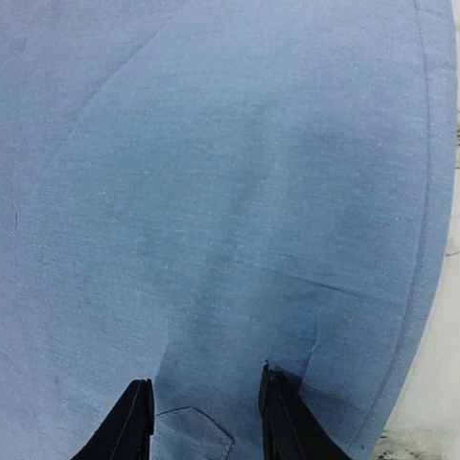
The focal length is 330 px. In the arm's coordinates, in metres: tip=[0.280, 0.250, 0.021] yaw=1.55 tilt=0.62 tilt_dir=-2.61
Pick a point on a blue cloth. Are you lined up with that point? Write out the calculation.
Blue cloth: pixel (179, 194)
Going straight down, the gripper lands at: (212, 382)
Gap right in the image ~ -0.010 m
Gap up in the image ~ 0.064 m
Image right, in the arm's axes = (cos(yaw), sin(yaw)) = (cos(1.55), sin(1.55)) = (0.021, 1.000)
Image up, in the arm's axes = (-sin(yaw), cos(yaw)) = (-1.000, 0.021)
Move = gap right * image right + gap up * image up = -0.010 * (0.021, 1.000) + 0.064 * (-1.000, 0.021) = (-0.064, -0.009) m
New position = tip + move = (0.280, 0.250) + (-0.064, -0.009) = (0.216, 0.241) m
Length of the move = sqrt((-0.064)**2 + (-0.009)**2) = 0.065 m
Lined up (within 0.02 m)? 0.065 >= 0.02, so no
